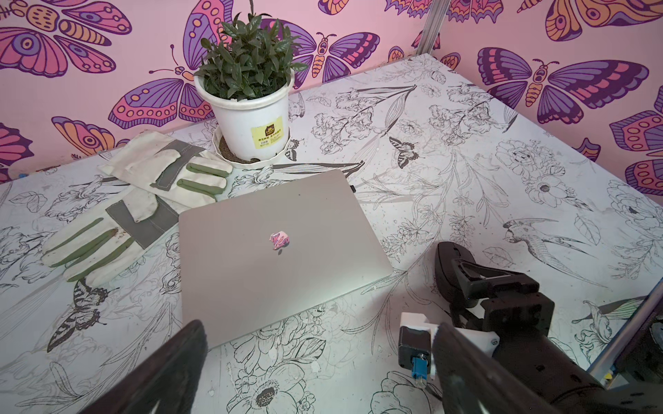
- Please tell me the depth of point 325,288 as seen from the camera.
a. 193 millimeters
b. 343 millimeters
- b
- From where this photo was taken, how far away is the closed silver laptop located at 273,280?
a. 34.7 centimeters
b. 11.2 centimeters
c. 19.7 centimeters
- a
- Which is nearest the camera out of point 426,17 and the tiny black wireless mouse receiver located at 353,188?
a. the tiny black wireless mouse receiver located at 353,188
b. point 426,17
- a
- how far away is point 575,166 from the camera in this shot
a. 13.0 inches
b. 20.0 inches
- b
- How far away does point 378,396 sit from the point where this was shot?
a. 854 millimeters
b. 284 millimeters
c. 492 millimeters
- b
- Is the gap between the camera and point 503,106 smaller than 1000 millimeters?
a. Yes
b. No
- a
